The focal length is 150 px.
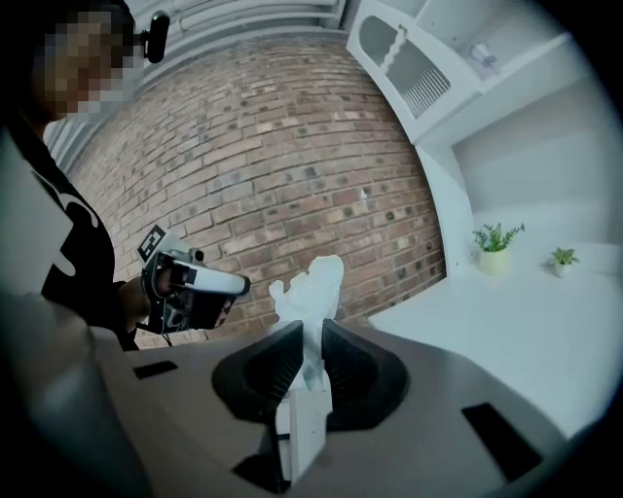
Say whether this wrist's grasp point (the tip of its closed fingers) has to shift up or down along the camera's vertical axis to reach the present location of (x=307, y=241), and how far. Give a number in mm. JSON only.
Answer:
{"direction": "up", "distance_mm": 78}

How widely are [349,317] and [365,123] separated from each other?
0.816 m

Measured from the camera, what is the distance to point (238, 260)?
474 millimetres

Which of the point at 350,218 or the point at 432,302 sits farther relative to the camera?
the point at 350,218

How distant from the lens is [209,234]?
0.456 m

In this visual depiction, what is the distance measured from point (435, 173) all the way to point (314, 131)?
0.474 m

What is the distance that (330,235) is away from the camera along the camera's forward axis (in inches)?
20.00

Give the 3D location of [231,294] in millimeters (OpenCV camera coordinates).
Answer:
(-97, 54, 158)

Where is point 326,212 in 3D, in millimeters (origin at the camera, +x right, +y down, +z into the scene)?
(46, -127, 503)

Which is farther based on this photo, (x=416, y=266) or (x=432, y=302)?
(x=416, y=266)

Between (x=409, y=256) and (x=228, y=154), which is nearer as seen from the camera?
(x=228, y=154)

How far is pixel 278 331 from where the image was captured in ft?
0.289

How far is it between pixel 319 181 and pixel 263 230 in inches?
10.23

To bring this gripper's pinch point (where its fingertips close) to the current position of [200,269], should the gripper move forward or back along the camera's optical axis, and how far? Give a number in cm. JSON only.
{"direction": "forward", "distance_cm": 4.2}

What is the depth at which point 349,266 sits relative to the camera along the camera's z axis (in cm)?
52.2

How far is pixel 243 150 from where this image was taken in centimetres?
45.5

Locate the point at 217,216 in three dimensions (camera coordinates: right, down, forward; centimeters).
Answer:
(-33.5, -11.4, 45.7)

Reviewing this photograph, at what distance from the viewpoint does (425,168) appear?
405 millimetres

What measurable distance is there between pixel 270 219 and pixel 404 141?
69.7cm

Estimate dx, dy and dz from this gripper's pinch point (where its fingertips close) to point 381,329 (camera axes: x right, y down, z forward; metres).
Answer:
(0.187, 0.161, 0.239)

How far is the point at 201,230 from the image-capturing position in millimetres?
453

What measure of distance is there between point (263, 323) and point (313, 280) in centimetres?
47.8

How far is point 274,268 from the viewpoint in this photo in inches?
19.30

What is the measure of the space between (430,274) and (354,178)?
0.548m

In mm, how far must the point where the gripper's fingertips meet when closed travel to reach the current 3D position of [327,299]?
24
